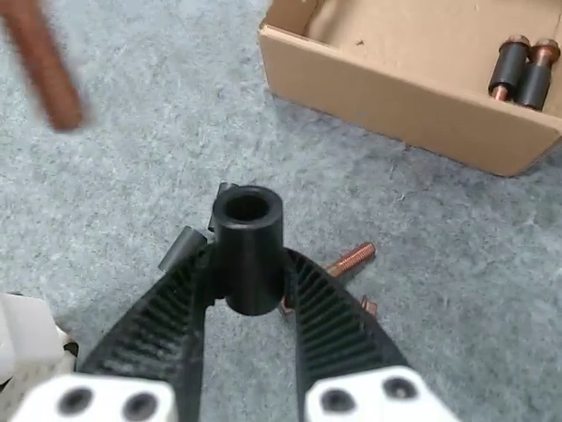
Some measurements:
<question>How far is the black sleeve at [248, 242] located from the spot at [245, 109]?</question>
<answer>20.9 cm</answer>
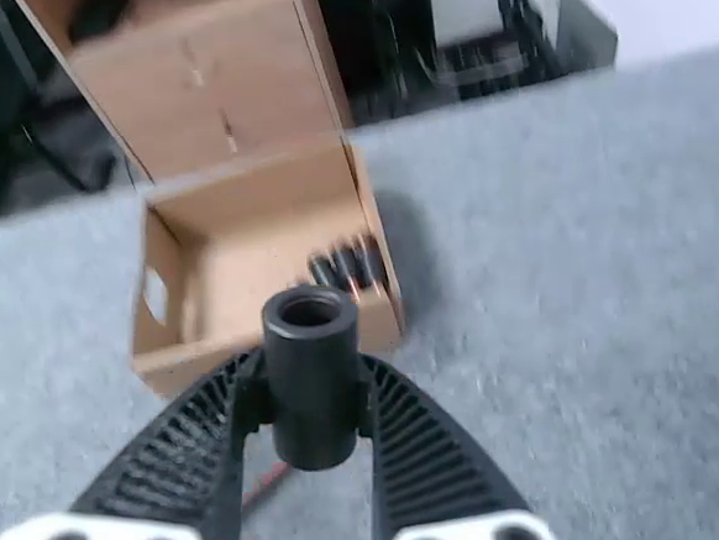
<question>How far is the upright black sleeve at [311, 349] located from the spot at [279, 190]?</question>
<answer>41.9 cm</answer>
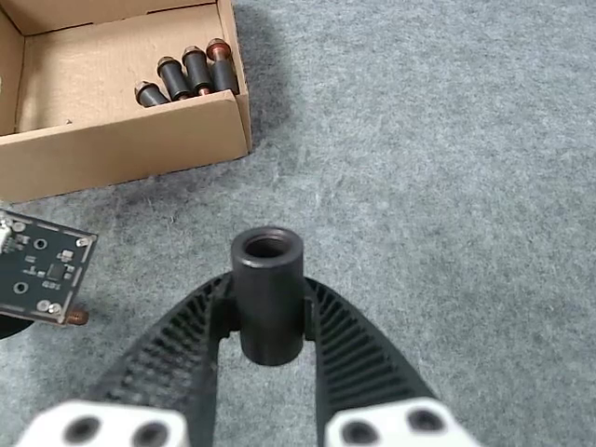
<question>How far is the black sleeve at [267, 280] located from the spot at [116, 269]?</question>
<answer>20.5 cm</answer>
